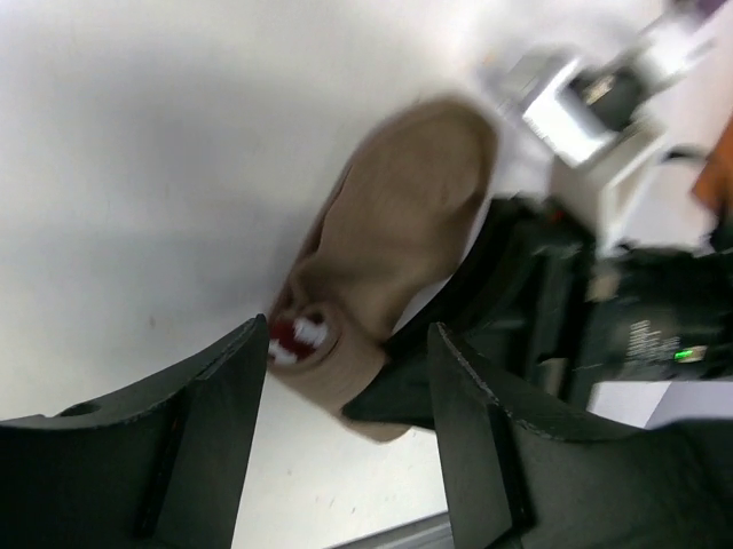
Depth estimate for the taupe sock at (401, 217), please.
around 201mm
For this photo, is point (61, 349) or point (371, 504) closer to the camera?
point (61, 349)
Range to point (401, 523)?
around 345mm
